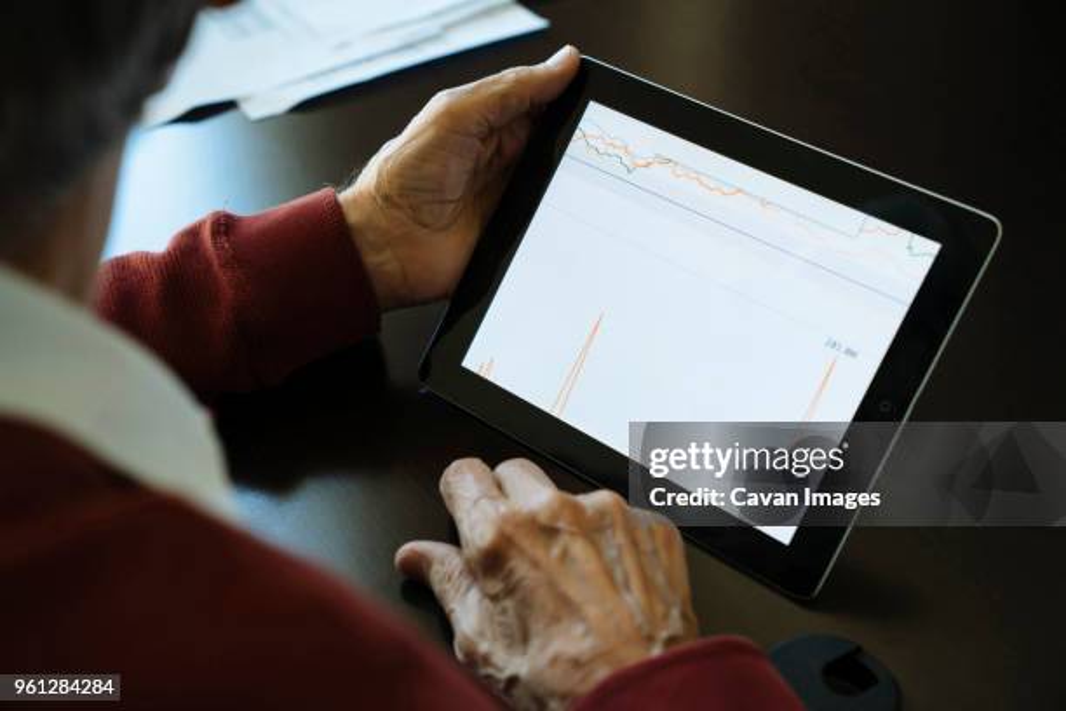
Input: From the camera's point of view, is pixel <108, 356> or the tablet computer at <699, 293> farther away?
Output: The tablet computer at <699, 293>.
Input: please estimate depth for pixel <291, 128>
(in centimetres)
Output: 112.9 cm.
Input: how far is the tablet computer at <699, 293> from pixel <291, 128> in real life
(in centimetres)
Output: 38.7 cm.
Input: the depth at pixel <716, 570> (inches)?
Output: 33.4 in.
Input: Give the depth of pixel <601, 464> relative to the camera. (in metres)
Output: 0.877 m.
